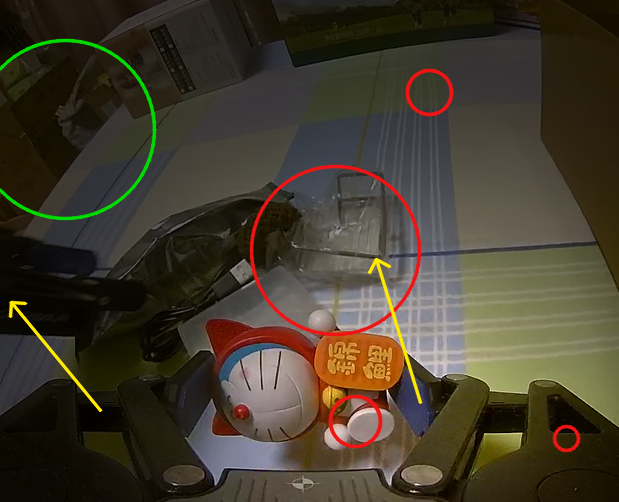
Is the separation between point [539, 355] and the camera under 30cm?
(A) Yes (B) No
A
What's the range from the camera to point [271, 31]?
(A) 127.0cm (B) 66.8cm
A
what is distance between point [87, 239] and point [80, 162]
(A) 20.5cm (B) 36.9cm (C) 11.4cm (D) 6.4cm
A
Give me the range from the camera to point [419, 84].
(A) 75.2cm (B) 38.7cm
B
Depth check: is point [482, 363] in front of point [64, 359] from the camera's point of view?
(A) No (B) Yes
B
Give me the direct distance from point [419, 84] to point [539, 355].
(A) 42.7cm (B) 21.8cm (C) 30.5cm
C
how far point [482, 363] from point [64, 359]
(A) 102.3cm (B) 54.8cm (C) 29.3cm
C
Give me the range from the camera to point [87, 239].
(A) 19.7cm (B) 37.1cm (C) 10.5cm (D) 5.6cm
B
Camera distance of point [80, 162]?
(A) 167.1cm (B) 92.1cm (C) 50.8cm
C
